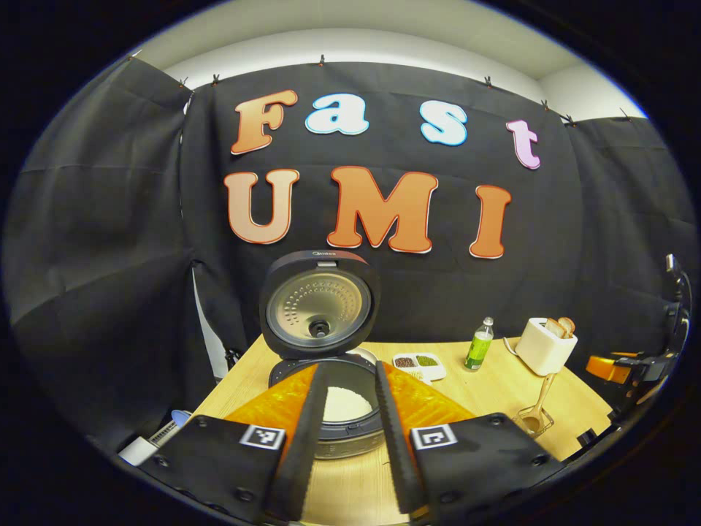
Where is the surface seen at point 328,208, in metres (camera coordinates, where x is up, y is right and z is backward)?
(0.211, -0.073, -0.775)

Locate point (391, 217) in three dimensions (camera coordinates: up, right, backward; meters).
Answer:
(0.172, 0.137, -0.754)

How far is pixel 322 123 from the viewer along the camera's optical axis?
0.707 meters

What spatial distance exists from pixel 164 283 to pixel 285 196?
61.4 cm

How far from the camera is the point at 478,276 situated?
0.772 m

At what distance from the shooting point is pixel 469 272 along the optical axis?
77.1 centimetres

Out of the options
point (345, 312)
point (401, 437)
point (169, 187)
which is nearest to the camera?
point (401, 437)

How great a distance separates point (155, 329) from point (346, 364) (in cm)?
77.4

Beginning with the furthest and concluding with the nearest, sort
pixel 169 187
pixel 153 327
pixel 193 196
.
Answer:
pixel 193 196 → pixel 169 187 → pixel 153 327

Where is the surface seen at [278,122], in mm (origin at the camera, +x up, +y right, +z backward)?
(619, -274, -719)

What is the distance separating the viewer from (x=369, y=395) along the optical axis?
1.409 ft

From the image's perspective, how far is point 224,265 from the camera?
0.944 meters

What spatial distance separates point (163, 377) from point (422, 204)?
1303 mm

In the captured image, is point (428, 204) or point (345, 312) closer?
point (345, 312)

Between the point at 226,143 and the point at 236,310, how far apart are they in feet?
2.860

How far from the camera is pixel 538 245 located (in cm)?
71.9

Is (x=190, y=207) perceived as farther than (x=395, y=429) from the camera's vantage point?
Yes

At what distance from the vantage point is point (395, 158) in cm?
71.3

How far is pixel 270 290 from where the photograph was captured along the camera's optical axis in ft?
1.204

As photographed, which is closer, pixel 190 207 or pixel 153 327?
pixel 153 327

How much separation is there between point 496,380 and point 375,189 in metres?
0.810

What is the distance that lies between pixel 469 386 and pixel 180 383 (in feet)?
3.922

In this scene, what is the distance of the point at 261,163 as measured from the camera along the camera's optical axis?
762mm
